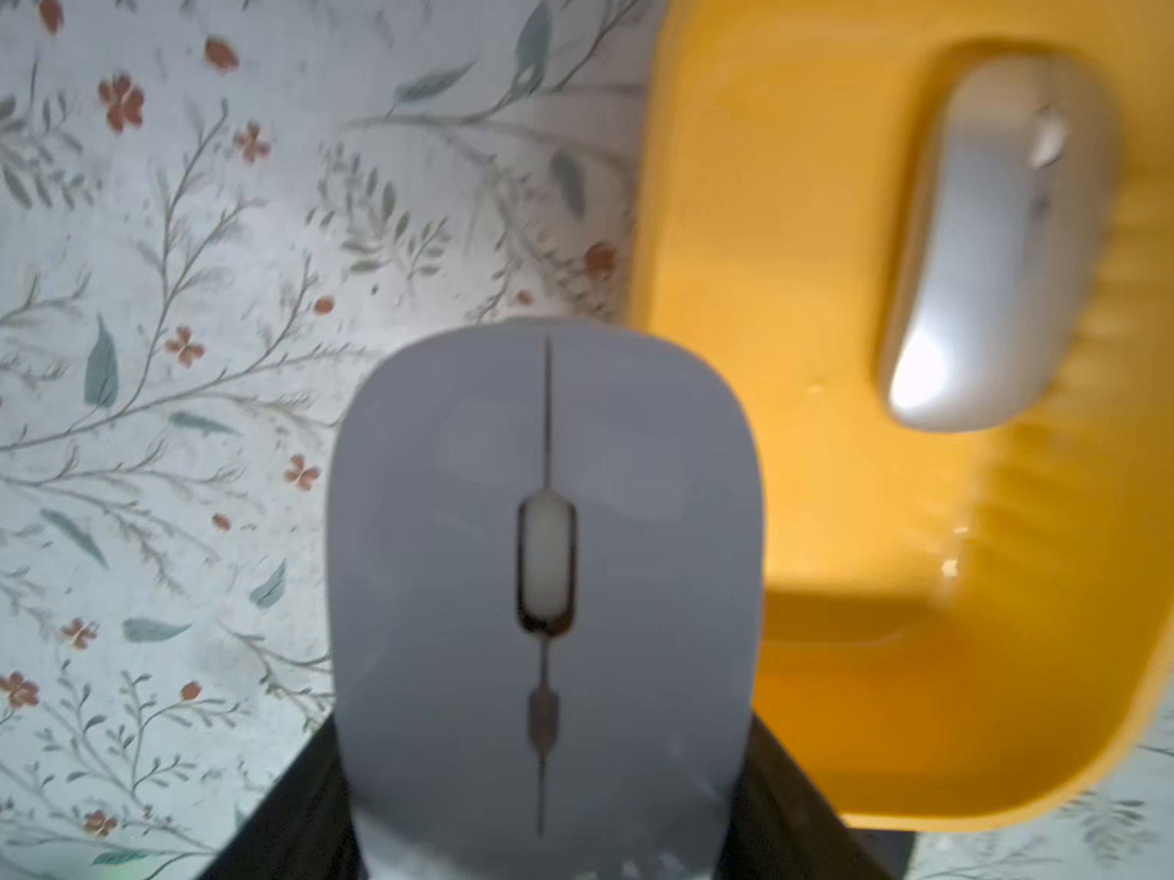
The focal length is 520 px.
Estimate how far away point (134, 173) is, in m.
0.184
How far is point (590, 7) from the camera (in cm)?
16.8
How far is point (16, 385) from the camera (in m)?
0.204
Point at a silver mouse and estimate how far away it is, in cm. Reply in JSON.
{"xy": [1021, 149], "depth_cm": 14.7}
